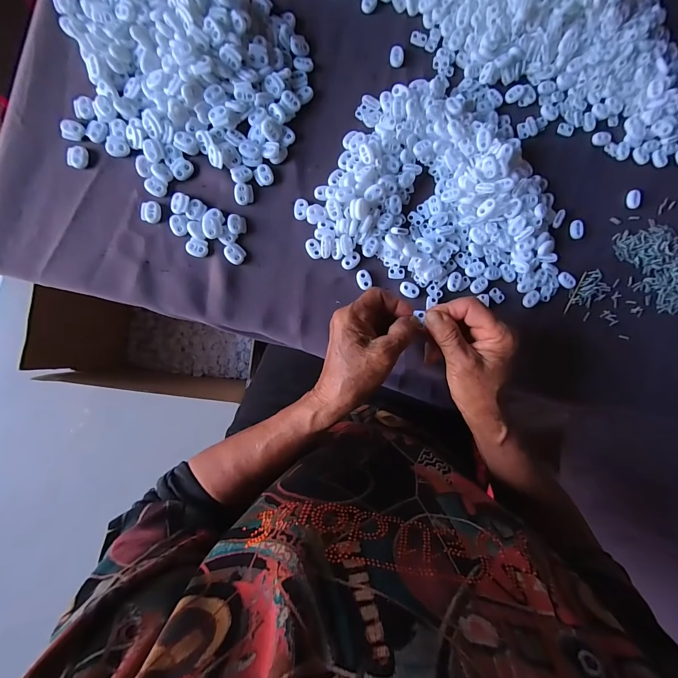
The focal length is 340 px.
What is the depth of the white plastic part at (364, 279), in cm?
37.6
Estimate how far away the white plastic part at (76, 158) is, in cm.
34.2
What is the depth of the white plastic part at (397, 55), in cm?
38.4
